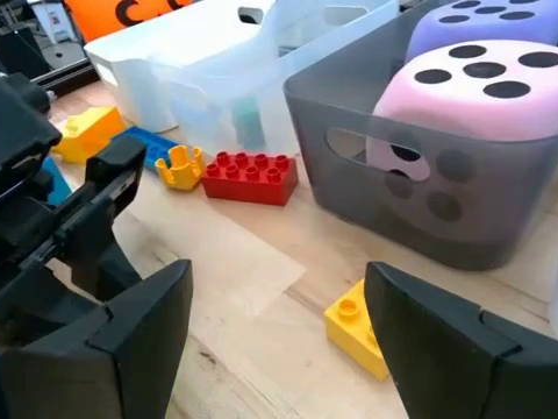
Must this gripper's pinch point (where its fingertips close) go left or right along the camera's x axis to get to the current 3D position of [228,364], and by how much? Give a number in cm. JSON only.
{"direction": "left", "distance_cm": 2.5}

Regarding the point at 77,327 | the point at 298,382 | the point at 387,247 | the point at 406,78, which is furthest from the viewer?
the point at 387,247

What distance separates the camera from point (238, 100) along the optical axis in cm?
27.5

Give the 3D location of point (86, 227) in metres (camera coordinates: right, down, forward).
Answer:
(-0.101, 0.010, 0.191)

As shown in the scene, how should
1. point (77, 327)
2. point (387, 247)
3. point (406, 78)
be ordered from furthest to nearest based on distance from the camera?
point (387, 247) → point (406, 78) → point (77, 327)

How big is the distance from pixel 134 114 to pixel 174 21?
0.473 feet

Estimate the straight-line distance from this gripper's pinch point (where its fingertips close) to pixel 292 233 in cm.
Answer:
13.3

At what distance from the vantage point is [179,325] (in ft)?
0.295

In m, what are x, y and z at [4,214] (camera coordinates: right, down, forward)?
(-0.128, 0.002, 0.164)

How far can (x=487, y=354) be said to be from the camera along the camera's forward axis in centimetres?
6.3

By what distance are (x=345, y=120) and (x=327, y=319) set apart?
0.096m

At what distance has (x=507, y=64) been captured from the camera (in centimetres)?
18.4

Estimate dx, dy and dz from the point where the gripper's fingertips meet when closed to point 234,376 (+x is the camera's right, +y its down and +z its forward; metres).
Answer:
(-0.021, 0.059, 0.065)

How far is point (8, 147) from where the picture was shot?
0.433 feet

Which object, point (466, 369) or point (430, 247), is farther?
point (430, 247)

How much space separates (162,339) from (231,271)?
14.8 cm

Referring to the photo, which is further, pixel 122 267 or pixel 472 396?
pixel 122 267

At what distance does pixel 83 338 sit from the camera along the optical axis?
5.9cm

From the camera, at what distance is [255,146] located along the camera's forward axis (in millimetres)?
306

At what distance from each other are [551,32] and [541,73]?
77 mm

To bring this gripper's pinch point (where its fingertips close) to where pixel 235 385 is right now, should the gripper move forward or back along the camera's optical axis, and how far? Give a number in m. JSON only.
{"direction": "forward", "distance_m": 0.061}

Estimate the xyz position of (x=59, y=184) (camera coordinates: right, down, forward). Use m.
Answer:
(-0.183, -0.021, 0.301)

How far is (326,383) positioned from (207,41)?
0.450 metres

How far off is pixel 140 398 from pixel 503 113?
0.162m

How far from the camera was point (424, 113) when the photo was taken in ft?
0.571

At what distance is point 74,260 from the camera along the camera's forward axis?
0.195 meters
